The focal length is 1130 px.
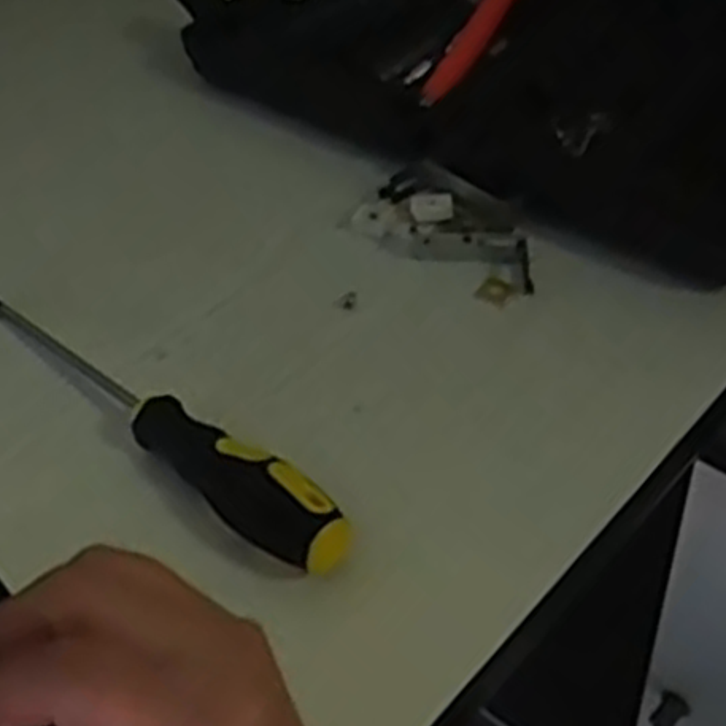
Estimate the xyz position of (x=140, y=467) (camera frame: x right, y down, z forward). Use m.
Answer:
(-0.087, 0.041, 0.442)

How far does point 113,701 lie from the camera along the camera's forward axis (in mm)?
244

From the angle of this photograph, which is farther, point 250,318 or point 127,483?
point 250,318

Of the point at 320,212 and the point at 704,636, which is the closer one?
the point at 320,212

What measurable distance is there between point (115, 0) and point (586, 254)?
0.37m

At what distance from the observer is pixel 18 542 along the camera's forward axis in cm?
43.2

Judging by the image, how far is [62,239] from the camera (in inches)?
21.39

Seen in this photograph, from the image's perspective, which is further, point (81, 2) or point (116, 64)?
point (81, 2)

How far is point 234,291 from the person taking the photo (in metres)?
0.51

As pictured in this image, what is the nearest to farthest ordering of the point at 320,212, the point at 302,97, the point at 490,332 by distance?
the point at 490,332 < the point at 320,212 < the point at 302,97

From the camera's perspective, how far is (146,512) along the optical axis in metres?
0.43

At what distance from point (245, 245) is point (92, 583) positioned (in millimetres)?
283

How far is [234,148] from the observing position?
584 millimetres

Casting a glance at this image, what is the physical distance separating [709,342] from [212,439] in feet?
0.70

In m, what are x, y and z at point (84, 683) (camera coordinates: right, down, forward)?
(-0.061, 0.070, 0.245)

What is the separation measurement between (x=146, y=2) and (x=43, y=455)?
0.35 m

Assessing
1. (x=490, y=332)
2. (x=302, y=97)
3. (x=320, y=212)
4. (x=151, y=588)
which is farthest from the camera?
(x=302, y=97)

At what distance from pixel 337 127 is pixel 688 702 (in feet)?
1.54

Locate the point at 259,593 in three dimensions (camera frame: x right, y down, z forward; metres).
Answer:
(-0.037, 0.083, 0.405)

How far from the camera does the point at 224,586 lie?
0.41 metres

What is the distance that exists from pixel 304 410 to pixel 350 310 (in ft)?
0.19

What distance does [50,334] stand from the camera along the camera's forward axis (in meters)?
0.49

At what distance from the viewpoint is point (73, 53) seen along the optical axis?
0.66m
